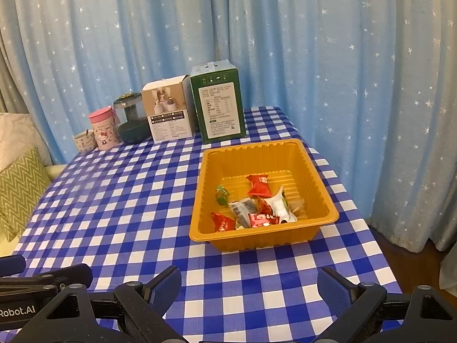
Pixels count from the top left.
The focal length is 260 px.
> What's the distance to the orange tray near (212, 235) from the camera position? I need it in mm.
358
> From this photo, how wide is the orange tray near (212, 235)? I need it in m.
0.213
